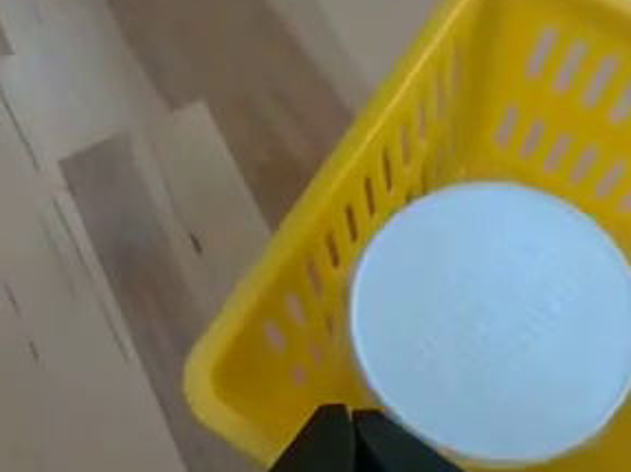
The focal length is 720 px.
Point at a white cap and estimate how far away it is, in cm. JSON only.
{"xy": [495, 323], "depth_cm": 11.1}
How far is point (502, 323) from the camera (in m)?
0.111
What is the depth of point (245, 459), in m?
0.169
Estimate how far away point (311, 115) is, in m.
0.197
